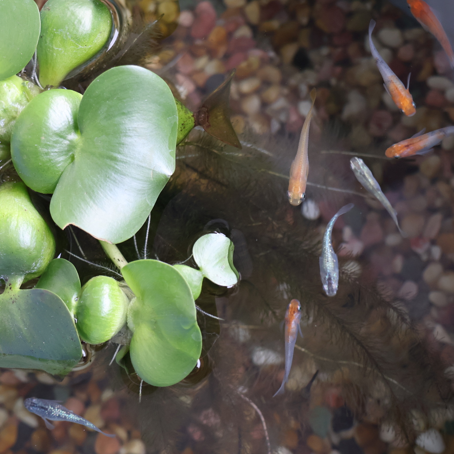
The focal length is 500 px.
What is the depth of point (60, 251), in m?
0.147
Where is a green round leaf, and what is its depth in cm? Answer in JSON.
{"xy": [118, 154], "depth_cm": 12.2}
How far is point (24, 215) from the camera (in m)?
0.128
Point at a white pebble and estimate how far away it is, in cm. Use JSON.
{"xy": [266, 357], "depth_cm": 15.0}
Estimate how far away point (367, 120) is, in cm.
15.7
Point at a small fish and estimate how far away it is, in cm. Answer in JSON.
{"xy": [301, 162], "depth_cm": 14.6}
